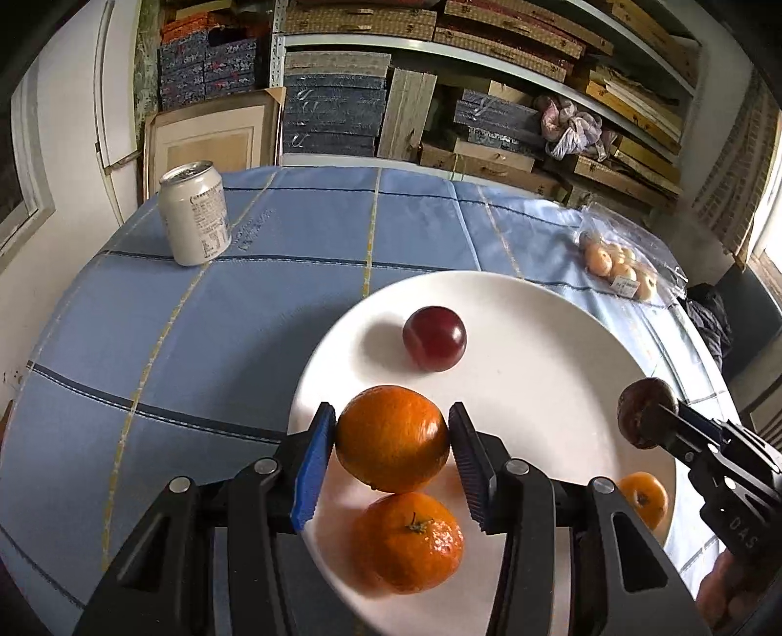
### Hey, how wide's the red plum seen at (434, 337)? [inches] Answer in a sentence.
A gripper closing on the red plum seen at (434, 337) needs an opening of about 1.5 in.

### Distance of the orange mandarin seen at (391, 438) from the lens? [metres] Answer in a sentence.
The depth of the orange mandarin seen at (391, 438) is 0.103 m.

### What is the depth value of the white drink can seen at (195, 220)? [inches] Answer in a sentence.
From the lens, the white drink can seen at (195, 220) is about 8.1 in away.

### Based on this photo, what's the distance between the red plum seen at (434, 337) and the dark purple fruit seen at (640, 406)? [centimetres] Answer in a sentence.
Measured in 3D, the distance from the red plum seen at (434, 337) to the dark purple fruit seen at (640, 406) is 13.0 cm.

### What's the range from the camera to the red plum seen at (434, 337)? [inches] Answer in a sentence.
The red plum seen at (434, 337) appears at a camera distance of 6.7 in.

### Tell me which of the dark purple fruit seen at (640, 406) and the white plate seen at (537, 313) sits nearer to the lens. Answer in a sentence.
Of the dark purple fruit seen at (640, 406) and the white plate seen at (537, 313), the camera is closer to the dark purple fruit.

